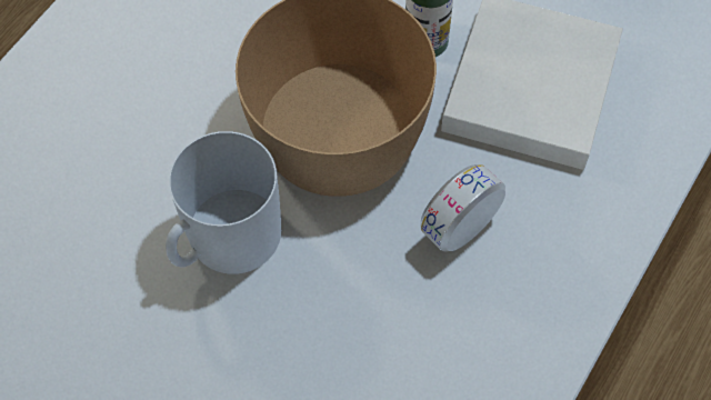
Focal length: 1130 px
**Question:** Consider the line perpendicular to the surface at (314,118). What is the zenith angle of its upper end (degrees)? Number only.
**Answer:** 0

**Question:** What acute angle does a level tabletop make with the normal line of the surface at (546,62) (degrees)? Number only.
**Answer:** 90

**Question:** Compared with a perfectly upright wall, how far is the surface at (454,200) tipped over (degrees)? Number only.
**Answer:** 67

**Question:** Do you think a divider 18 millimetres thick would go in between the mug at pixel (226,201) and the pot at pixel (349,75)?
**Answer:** Nope

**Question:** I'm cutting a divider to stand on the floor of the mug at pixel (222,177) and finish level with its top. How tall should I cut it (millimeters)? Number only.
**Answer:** 105

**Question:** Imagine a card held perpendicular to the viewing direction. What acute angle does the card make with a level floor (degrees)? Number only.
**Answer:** 27

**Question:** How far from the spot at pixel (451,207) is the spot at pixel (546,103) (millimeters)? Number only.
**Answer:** 179

